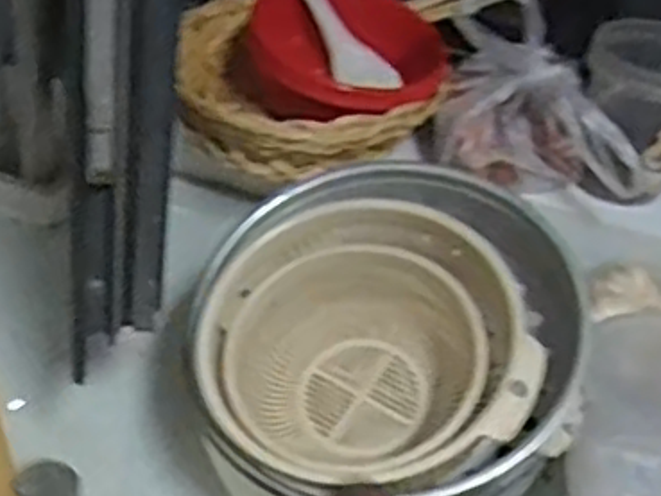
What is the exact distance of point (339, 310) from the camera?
2.450 ft

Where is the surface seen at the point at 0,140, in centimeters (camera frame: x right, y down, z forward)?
(-31.7, -10.4, 95.7)

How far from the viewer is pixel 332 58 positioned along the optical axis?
3.195 feet

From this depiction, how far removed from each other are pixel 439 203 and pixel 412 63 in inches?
10.81

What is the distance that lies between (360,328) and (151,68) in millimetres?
266

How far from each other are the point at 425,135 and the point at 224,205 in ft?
0.727

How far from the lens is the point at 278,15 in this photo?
0.941 meters

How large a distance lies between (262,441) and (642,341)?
0.302 meters

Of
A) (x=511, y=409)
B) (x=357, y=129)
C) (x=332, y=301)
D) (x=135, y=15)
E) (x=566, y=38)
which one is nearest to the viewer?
(x=135, y=15)

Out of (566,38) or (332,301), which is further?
(566,38)

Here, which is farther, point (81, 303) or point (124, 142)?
point (81, 303)

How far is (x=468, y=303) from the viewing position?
0.673 m

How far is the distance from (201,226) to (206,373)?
407 mm

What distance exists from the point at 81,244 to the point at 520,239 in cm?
30.7

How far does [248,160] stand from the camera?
2.890 feet

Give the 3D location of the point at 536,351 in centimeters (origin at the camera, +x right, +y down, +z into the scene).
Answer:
(12.6, 6.4, 64.4)

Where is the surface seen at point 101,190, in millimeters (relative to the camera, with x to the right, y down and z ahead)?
(-140, -35, 612)

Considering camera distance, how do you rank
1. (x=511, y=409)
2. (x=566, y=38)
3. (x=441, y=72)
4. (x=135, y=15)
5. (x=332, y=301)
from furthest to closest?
(x=566, y=38) → (x=441, y=72) → (x=332, y=301) → (x=511, y=409) → (x=135, y=15)

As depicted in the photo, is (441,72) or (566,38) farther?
(566,38)

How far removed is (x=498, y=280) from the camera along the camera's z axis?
688 mm

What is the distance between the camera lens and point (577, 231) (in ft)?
3.182

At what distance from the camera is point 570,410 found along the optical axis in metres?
0.649

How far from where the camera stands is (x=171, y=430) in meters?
0.821
